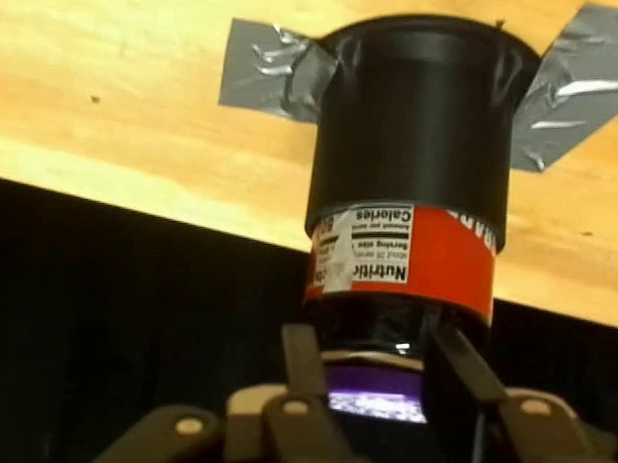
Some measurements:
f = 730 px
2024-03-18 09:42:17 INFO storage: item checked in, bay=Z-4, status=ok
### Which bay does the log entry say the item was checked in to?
The log entry says the item was checked in to bay Z-4.

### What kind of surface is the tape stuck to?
Light, yellowish wood

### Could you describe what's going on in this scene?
A black cylindrical cup is fixed to a pale wooden surface with strips of silver tape, and a container with a red and black label and upside-down nutrition text sits at its open end. Dark gripper fingers reach in from the bottom, near a shiny purple part. The area beyond the wood is almost completely black.

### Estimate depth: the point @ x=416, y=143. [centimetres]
About 27.4 centimeters.

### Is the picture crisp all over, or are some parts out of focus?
The gripper parts at the bottom look blurry, while the printed text nearer the middle is clear enough to read in places.

